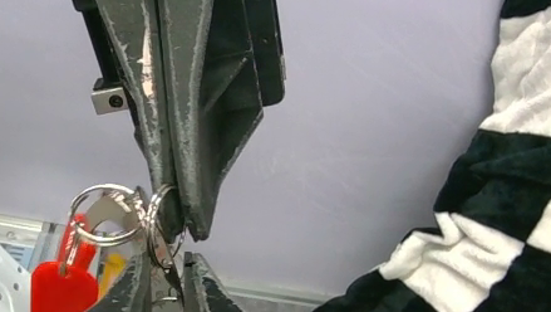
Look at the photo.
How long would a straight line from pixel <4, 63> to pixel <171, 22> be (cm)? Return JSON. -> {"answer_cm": 54.9}
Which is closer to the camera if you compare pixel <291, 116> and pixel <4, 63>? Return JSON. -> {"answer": "pixel <4, 63>"}
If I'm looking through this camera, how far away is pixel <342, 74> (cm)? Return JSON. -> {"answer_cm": 70.0}
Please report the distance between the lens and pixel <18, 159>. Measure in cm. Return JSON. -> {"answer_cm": 68.2}
